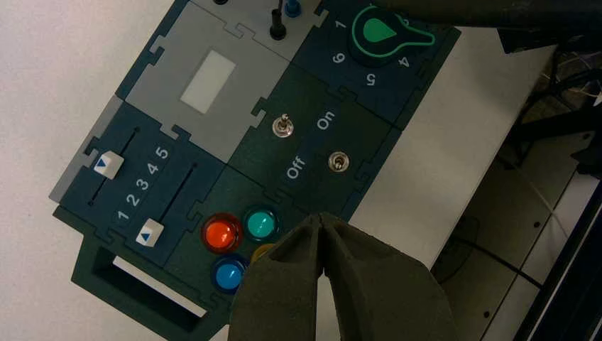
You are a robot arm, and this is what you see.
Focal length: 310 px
Prompt: How much distance separates the camera from the spot at 283,104, in cm? No need to be exact. Return JSON.
Response: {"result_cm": 25}

Prompt: Estimate the distance that separates the spot at 91,195 and the spot at 546,178. Measure in cm. No need to be exact. Return JSON.
Response: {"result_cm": 57}

Prompt: Which of the spot at 296,94 and the spot at 546,178 is the camera farther from? Return JSON.
Response: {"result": "spot at 546,178"}

Prompt: Not the pixel distance, the real one: how far is the spot at 296,94 from the spot at 294,37, in cm? No need to be exact. Return JSON.
Response: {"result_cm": 5}

Prompt: What is the depth value of the spot at 294,37, in cm? No need to be exact. Return JSON.
Response: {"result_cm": 25}

